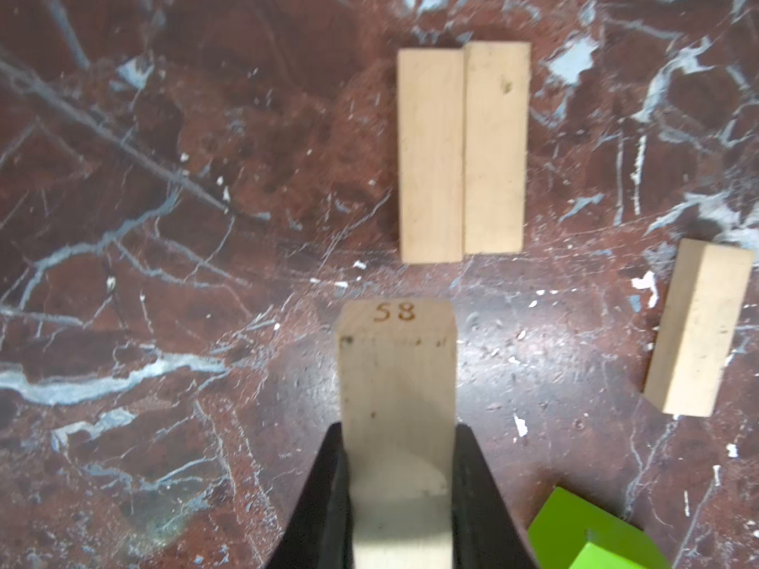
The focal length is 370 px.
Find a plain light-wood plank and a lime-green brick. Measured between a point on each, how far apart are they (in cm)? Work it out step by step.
Plain light-wood plank: at (707, 289), depth ≈ 16.4 cm
Lime-green brick: at (581, 537), depth ≈ 16.6 cm
Gap in the image plane ≈ 11.7 cm
Depth gap = 16.6 - 16.4 = 0.2 cm
Distance = sqrt(gap in the image plane^2 + depth gap^2) = sqrt(11.7^2 + 0.2^2) = 11.7 cm
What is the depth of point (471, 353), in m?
0.17
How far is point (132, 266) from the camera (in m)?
0.15
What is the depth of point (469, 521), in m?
0.07
